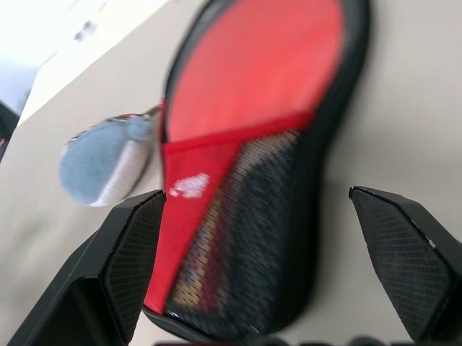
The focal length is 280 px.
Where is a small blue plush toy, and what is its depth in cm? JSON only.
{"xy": [105, 160], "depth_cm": 24.5}
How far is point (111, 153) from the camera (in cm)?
24.5
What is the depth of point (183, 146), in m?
0.200
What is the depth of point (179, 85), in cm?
25.9
